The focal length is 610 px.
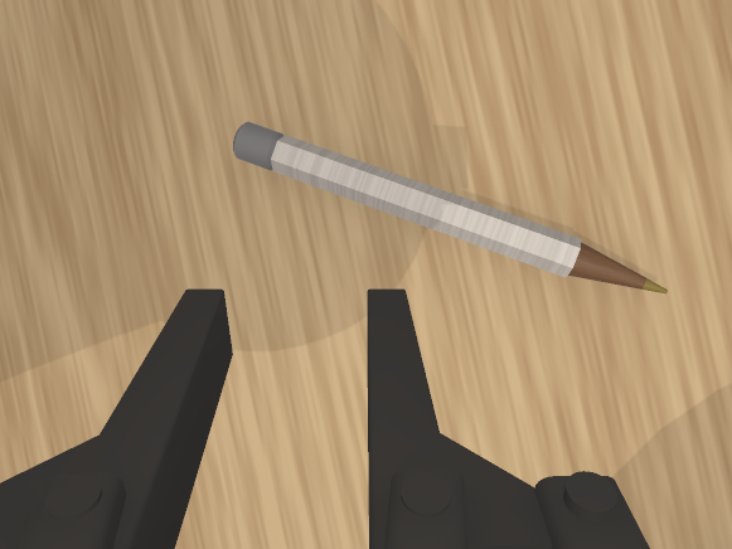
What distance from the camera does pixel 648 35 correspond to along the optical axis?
0.148 metres

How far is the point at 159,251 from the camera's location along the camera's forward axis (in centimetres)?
17.2

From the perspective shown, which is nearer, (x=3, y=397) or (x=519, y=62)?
(x=519, y=62)

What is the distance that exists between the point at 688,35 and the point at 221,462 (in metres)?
0.164

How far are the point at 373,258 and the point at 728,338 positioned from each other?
0.090 metres

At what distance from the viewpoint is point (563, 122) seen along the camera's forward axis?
0.152 m

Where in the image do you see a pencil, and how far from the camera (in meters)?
(432, 208), 0.149 meters

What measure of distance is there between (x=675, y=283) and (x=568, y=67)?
60mm

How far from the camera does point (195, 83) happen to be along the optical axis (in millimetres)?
169

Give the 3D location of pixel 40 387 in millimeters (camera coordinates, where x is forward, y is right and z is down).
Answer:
(179, -95, 33)

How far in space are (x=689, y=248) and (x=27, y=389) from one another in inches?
7.31

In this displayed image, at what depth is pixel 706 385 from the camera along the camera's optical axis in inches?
5.80

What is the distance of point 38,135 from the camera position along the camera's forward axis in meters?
0.178

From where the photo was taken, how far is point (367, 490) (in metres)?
0.163

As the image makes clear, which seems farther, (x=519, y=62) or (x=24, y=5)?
(x=24, y=5)

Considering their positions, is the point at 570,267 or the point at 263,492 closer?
the point at 570,267

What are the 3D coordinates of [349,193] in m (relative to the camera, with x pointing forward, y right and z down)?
(0.155, -0.004, -0.021)

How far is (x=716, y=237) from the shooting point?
0.480ft
